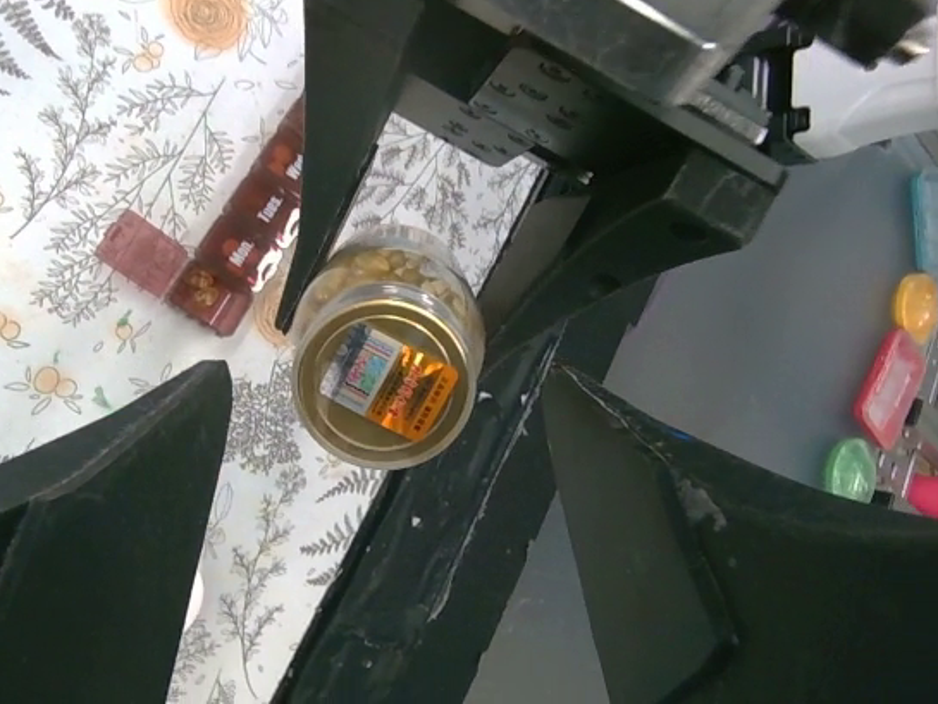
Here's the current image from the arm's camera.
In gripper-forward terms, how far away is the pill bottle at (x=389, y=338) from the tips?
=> 0.3 in
